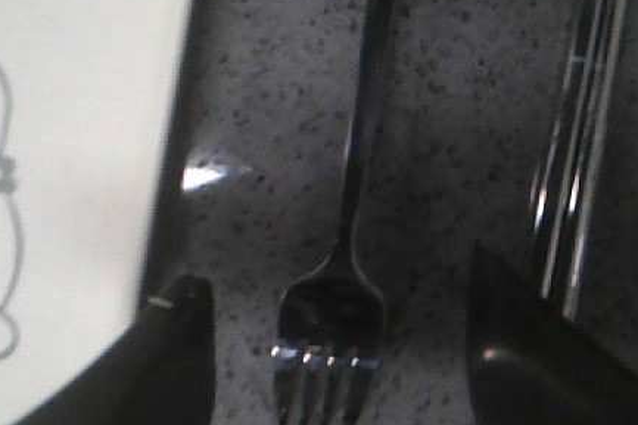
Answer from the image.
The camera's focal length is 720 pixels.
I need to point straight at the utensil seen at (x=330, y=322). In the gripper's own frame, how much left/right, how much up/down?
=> Left 0.4 cm, then down 3.4 cm.
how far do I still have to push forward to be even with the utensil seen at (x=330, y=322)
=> 4.8 cm.
